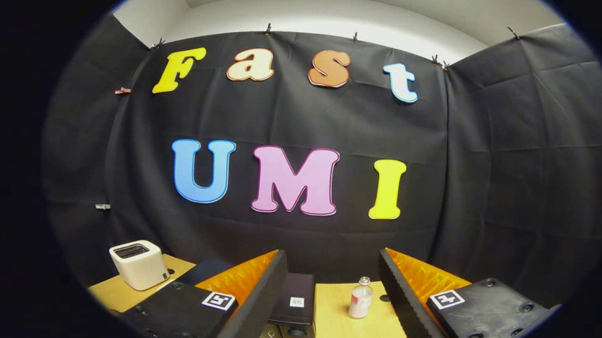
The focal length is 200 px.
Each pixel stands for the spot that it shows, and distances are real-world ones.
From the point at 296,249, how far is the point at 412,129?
850 millimetres

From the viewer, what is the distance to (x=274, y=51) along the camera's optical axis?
877mm

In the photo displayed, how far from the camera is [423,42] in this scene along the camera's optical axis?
0.935 metres

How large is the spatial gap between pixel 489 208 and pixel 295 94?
3.557ft

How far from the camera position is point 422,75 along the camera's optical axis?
34.77 inches

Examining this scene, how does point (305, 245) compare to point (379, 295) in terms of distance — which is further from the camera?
point (305, 245)

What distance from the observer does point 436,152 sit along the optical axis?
0.855 m

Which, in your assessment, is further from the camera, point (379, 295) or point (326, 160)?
point (326, 160)

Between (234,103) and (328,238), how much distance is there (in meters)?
0.817

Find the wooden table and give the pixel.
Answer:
[336, 333]

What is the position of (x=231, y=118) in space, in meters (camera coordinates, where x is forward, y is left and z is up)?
(0.860, 0.324, 0.258)

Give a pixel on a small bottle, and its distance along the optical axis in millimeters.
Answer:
(360, 298), 419 millimeters

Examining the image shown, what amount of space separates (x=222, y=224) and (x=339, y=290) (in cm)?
58.9

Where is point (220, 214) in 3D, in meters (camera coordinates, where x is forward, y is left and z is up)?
(0.840, 0.367, -0.232)

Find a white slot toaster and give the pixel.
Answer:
[139, 264]

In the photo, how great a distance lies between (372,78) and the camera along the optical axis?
0.875m

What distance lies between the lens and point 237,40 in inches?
34.70

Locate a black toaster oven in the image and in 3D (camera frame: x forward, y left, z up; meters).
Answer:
(292, 318), at (0.294, 0.033, -0.339)

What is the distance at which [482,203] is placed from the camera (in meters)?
0.632

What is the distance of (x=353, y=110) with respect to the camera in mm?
865
